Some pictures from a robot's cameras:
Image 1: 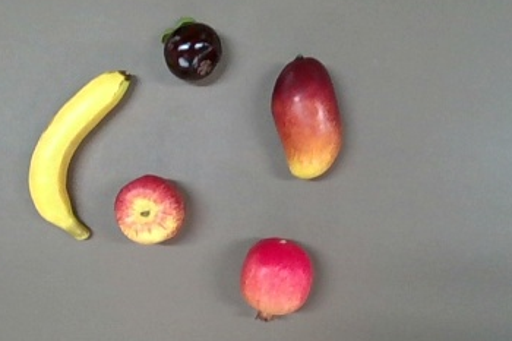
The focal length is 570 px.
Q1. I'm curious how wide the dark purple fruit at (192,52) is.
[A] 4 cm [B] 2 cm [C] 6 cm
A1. C

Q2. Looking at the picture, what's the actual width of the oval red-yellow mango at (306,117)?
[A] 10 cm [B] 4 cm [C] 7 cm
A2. C

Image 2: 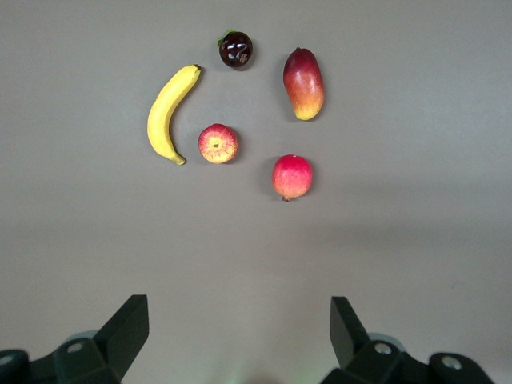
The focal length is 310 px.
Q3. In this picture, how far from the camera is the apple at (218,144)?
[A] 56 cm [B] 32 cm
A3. A

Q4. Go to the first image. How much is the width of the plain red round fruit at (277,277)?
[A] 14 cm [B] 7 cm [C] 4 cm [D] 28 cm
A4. B

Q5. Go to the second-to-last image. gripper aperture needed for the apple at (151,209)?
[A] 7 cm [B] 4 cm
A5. A

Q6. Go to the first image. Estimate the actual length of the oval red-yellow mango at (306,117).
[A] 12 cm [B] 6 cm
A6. A

